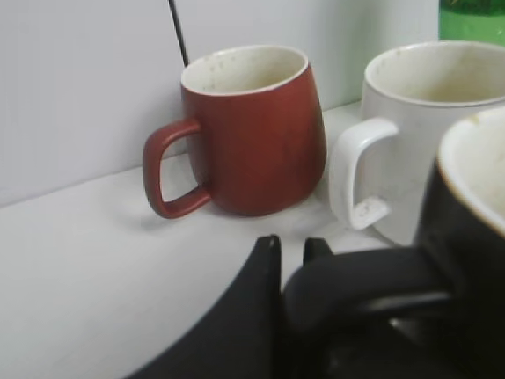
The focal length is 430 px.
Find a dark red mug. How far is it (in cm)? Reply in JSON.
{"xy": [252, 121], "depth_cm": 23.4}
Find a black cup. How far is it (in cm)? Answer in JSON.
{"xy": [478, 282], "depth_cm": 6.4}
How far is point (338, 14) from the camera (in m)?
0.356
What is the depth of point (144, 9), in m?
0.297
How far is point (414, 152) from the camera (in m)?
0.203
